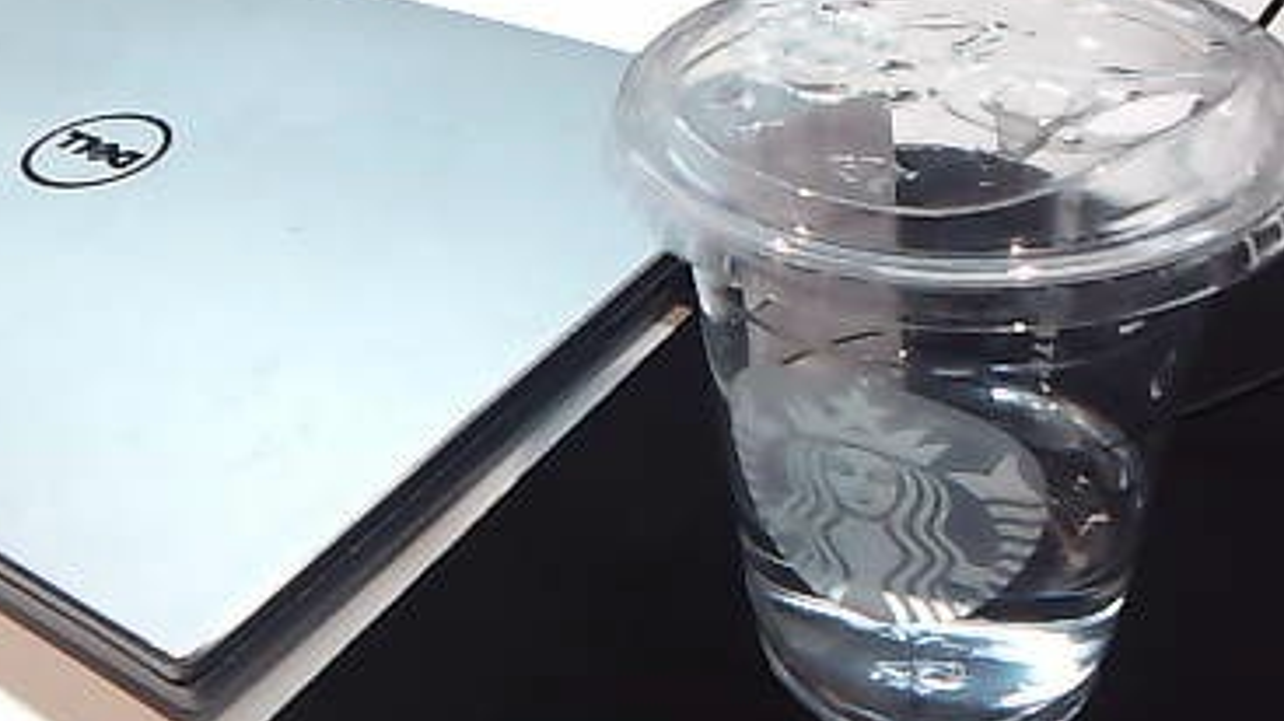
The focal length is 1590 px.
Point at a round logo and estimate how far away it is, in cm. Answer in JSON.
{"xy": [96, 148], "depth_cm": 43.2}
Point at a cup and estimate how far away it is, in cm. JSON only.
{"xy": [960, 187], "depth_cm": 20.7}
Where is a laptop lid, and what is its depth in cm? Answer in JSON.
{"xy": [127, 264], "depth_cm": 38.0}
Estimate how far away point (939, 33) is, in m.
0.236
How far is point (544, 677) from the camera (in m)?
0.274
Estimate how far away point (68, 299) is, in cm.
36.9
